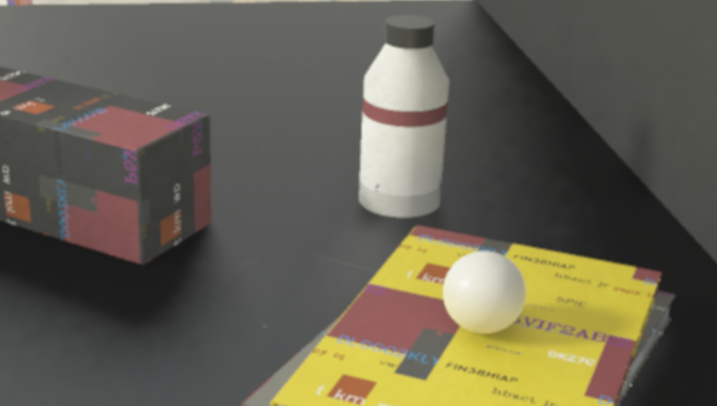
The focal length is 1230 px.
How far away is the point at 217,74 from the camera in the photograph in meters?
1.035

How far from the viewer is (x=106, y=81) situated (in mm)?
1008

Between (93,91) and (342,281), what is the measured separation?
0.205m

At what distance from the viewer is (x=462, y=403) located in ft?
1.793

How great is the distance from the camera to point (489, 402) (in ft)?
1.800

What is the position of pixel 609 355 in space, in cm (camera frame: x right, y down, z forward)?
(11.9, 7.3, 59.1)

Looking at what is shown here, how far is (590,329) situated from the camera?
0.613m

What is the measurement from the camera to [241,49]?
1103 millimetres

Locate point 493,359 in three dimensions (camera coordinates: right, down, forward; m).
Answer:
(0.064, 0.074, 0.582)

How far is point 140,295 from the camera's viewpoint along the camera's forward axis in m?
0.677

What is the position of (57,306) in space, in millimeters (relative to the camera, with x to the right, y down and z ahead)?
(-164, 57, 661)

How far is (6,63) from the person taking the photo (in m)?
1.044

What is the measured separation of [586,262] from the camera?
2.232 ft

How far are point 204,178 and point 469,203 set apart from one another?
0.587 feet
